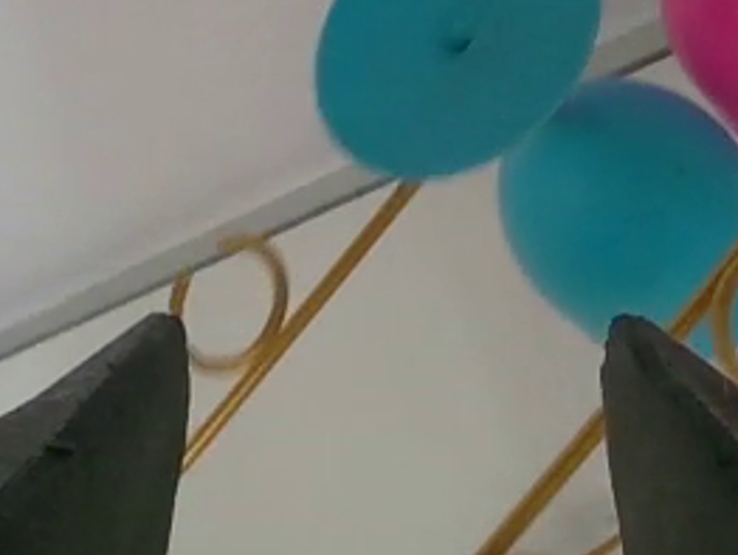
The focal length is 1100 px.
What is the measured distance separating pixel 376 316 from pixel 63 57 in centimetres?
23.2

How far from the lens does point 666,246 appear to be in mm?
302

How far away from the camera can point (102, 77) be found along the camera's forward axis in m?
0.619

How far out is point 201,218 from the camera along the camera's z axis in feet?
2.484

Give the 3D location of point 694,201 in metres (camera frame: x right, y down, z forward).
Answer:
(0.090, -0.021, 0.302)

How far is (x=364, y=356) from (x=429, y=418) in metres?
0.061

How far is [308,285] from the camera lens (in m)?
0.684

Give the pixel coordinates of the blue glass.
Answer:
(638, 204)

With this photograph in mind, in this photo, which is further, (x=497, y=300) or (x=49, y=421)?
(x=497, y=300)

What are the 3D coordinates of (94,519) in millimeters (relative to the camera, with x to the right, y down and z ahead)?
(-25, 22, 104)

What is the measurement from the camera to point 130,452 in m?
0.117

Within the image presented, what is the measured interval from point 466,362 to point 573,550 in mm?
120

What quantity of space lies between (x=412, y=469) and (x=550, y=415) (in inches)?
3.39

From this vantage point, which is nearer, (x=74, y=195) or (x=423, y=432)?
(x=423, y=432)

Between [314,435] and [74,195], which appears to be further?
[74,195]

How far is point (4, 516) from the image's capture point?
0.084 m

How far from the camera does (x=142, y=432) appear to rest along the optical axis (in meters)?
0.121

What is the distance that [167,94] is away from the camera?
0.640 metres
